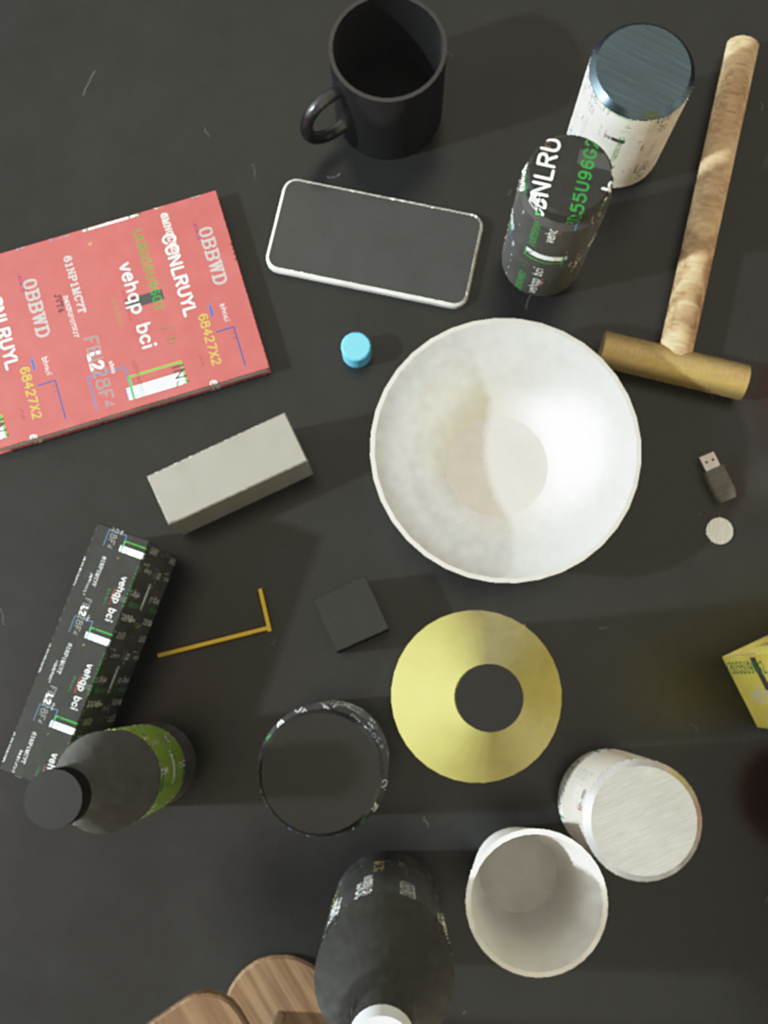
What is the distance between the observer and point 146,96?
0.852 meters

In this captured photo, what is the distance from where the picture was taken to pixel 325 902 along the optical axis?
75.2 cm

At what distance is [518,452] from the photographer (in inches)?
31.43

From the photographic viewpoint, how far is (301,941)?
2.454ft

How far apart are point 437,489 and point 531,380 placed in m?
0.108

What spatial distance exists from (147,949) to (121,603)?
0.838 ft

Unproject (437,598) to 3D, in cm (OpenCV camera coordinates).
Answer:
(4.0, 6.4, 78.5)

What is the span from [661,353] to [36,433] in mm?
473

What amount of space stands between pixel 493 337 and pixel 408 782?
1.078ft

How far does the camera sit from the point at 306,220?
825 millimetres

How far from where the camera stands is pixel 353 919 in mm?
567

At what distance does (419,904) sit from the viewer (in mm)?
602

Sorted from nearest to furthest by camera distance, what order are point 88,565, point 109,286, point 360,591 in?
point 88,565, point 360,591, point 109,286

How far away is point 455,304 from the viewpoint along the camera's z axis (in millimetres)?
813

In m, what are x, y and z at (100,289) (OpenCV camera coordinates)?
(-0.218, -0.171, 0.812)

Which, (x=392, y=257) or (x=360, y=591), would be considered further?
(x=392, y=257)

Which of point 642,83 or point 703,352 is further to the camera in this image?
point 703,352
